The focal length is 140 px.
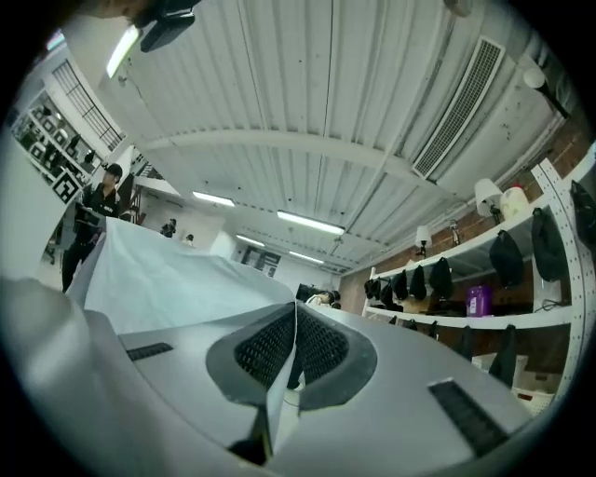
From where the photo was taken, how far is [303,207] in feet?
9.068

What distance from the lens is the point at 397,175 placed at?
120.9cm

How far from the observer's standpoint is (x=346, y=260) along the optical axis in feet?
15.662

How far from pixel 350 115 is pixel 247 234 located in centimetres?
534.3

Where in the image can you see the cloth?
[158,279]

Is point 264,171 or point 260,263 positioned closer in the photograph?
point 264,171

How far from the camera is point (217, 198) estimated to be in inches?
107.40

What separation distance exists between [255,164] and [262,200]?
3.380ft

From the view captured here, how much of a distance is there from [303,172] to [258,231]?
12.025ft

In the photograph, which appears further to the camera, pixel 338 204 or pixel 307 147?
pixel 338 204

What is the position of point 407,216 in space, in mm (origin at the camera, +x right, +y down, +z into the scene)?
(1797, -320, 1933)

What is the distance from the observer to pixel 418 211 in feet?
5.643

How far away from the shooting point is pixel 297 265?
588.8cm

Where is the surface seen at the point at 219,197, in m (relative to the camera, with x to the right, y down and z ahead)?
(-1.617, -0.801, 2.674)

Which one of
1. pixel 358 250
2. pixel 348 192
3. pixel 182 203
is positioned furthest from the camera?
pixel 182 203

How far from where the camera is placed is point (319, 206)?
2.550 metres

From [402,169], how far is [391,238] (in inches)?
74.68

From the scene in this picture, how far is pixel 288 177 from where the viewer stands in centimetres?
214.8
